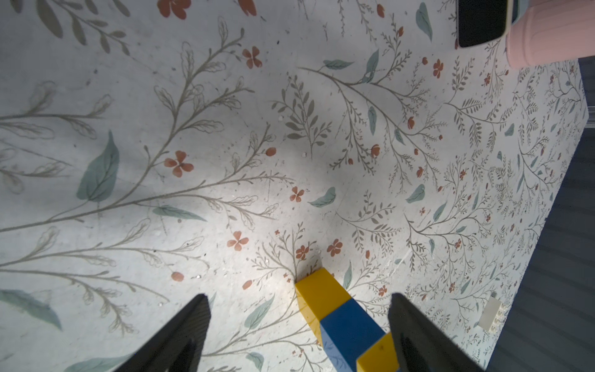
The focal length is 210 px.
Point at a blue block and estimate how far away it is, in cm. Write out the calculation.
Pixel: (350, 331)
Edge pixels: (327, 356), (369, 316)
Size in pixels = √((369 - 327)² + (356 - 316)²) = 58 px
True size ≈ 3.9 cm
Distance = focal length × true size / size in pixels = 210 × 3.9 / 58 = 14.1 cm
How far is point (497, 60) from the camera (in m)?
0.265
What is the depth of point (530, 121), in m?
0.351
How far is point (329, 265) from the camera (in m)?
0.198
